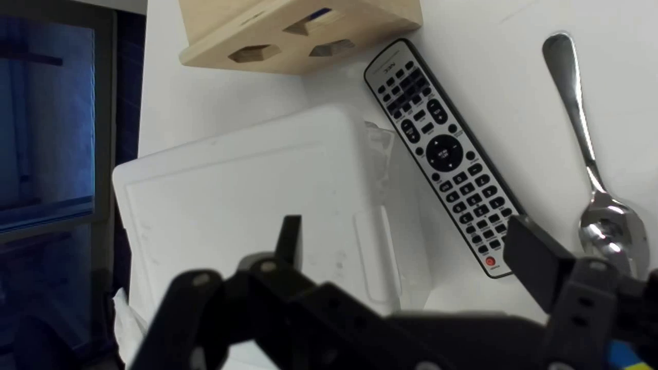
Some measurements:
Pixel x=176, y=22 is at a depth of 48.7 cm.
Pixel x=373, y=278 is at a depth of 23.0 cm.
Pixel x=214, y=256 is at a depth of 32.5 cm.
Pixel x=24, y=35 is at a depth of 222.2 cm.
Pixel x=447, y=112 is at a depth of 30.1 cm.
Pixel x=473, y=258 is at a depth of 31.9 cm.
